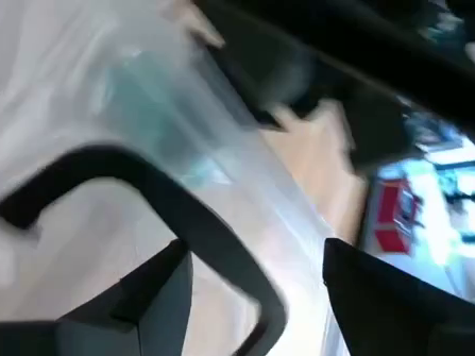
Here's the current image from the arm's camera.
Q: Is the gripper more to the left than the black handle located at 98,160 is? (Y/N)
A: N
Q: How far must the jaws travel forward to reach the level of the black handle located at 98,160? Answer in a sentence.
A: To be level with the black handle located at 98,160, the gripper must still advance 17.5 cm.
